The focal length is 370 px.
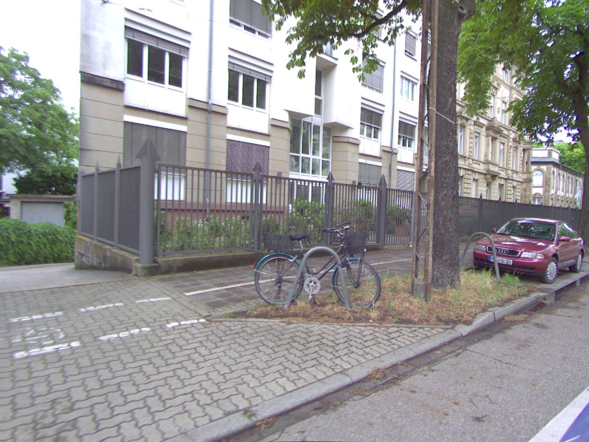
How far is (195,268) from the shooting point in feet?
24.4

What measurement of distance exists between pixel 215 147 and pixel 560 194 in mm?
51855

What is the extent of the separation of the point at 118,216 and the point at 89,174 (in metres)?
2.96

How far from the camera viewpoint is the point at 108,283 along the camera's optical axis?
6.24 metres

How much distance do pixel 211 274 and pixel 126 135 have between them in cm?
738

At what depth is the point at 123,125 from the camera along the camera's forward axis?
12.1 metres

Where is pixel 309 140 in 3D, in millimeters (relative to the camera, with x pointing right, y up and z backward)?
(771, 3871, -18302)

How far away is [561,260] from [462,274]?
3312 mm

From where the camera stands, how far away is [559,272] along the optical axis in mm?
9536

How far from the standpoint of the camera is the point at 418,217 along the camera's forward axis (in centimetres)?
554

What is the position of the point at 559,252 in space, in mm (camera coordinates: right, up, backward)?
(6200, -697, -8280)

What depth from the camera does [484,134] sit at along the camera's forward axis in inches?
1209

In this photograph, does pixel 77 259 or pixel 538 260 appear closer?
pixel 538 260

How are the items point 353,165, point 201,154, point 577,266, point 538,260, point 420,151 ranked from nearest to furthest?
point 420,151 < point 538,260 < point 577,266 < point 201,154 < point 353,165

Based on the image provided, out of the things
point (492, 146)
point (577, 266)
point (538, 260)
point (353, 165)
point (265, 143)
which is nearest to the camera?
point (538, 260)

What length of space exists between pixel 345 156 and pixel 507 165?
23528 millimetres

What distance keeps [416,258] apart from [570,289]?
4.35 meters

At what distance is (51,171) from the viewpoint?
2772 cm

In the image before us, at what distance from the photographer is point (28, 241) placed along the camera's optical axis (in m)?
15.5

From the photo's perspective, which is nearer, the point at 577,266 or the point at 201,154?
the point at 577,266

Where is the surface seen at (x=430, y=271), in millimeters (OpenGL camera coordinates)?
(2325, -830, -6130)

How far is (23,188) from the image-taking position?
2682 cm

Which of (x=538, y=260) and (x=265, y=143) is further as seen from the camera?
(x=265, y=143)
